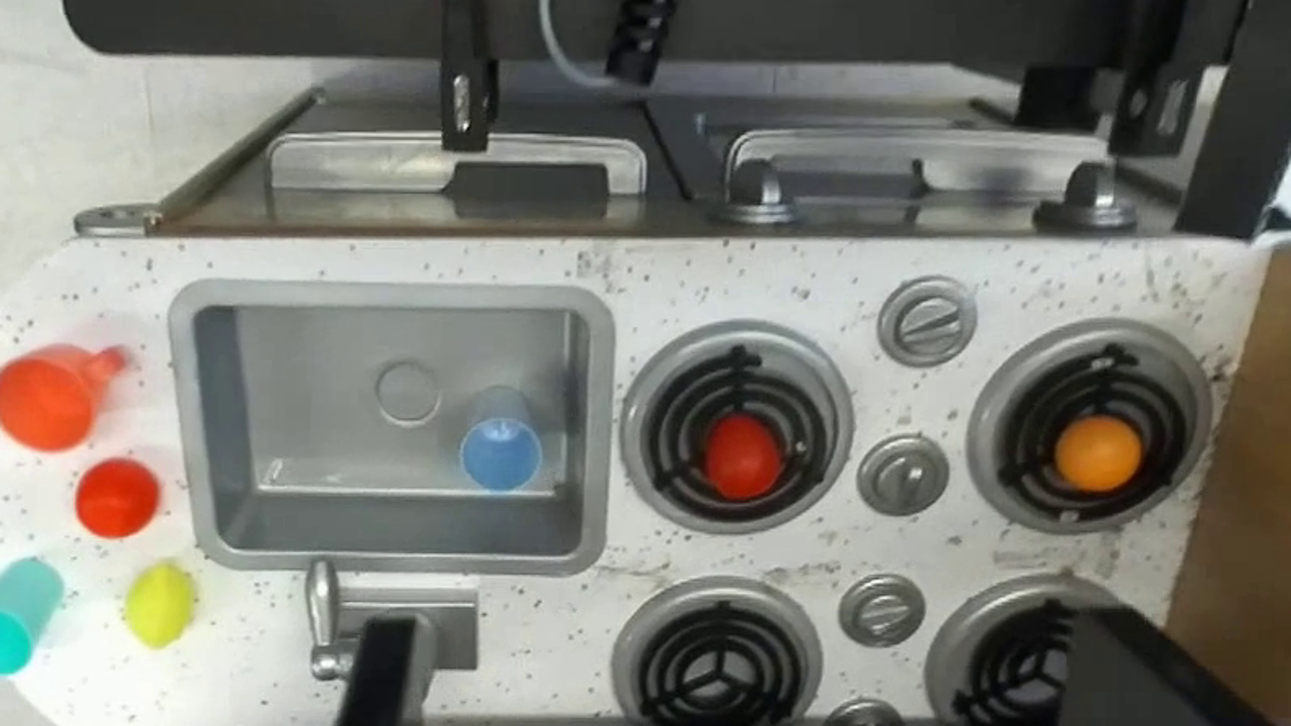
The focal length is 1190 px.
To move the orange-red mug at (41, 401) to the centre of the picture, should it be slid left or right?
right
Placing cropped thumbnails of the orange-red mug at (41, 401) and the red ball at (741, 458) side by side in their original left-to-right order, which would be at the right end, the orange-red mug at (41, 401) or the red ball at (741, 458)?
the red ball
